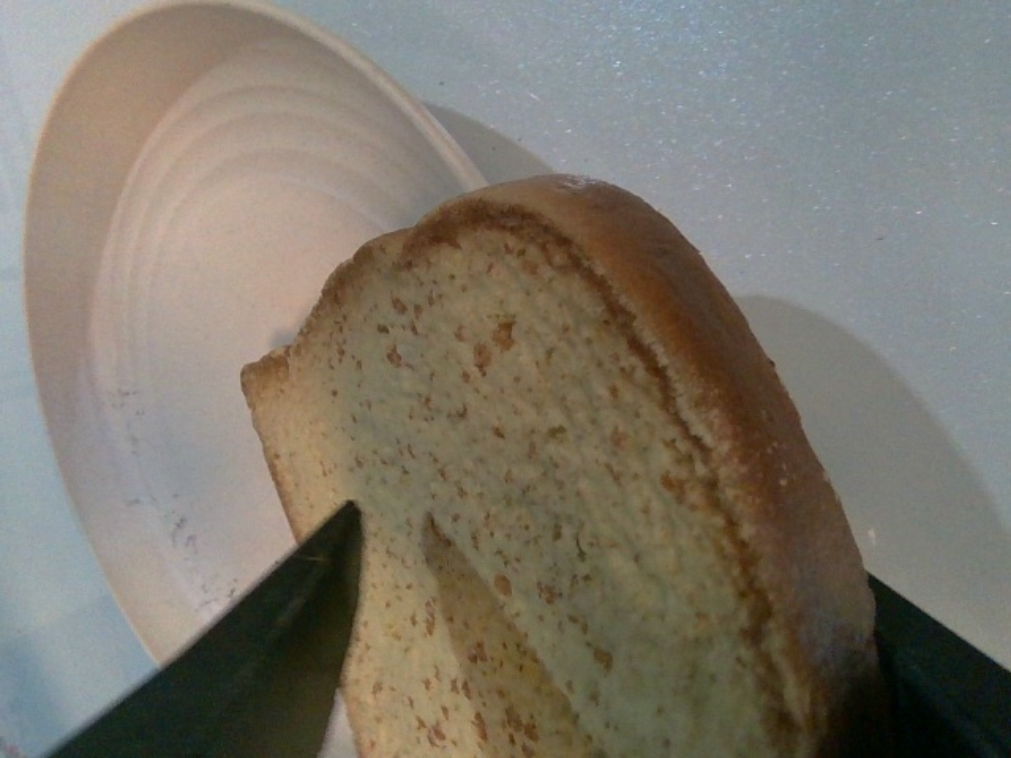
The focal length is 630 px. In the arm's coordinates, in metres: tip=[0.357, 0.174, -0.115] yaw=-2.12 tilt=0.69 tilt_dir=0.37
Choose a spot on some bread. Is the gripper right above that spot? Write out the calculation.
Bread: at (569, 472)
Where the gripper would land: (555, 527)
Gap right in the image ≈ 0.011 m
Gap up in the image ≈ 0.015 m
Image right, in the arm's axes = (cos(yaw), sin(yaw)) = (cos(-2.12), sin(-2.12)) = (-0.522, -0.853)
Image up, in the arm's axes = (-sin(yaw), cos(yaw)) = (0.853, -0.522)
Move = gap right × image right + gap up × image up = 0.011 × (-0.522, -0.853) + 0.015 × (0.853, -0.522) = (0.007, -0.017) m
Target = tip + move = (0.357, 0.174) + (0.007, -0.017) = (0.364, 0.157) m
Distance to move = √(0.007² + (-0.017)²) = 0.018 m
Lined up (within 0.02 m)? 0.018 < 0.02, so yes
